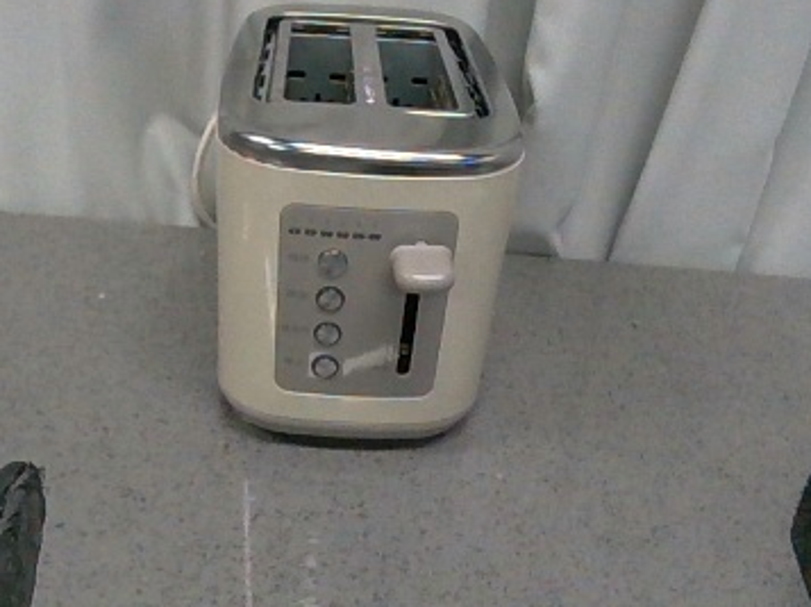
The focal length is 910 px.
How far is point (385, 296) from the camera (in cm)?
44.5
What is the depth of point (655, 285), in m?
0.696
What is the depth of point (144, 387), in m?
0.552
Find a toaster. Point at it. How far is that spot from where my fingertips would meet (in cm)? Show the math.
Where the fingertips would meet: at (418, 494), depth: about 10.2 cm
Toaster: at (369, 146), depth: about 41.0 cm
Forward = object depth - fingertip depth = 41.0 - 10.2 = 30.8 cm
Right of the fingertips: about 0.9 cm
Down from the fingertips: about -10.1 cm
Straight-line distance = sqrt(forward^2 + right^2 + down^2) = sqrt(30.8^2 + 0.9^2 + (-10.1)^2) = 32.4 cm
